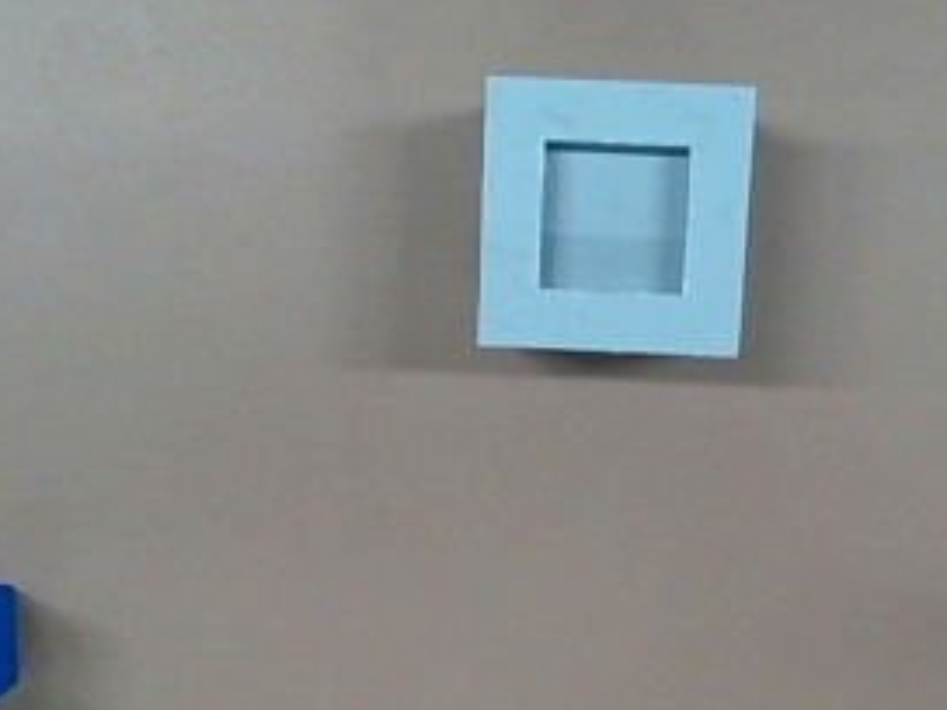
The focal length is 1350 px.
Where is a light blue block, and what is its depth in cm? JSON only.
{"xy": [621, 221], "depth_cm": 46.5}
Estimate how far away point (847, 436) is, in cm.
54.4
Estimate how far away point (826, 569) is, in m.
0.555
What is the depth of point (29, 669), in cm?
57.1
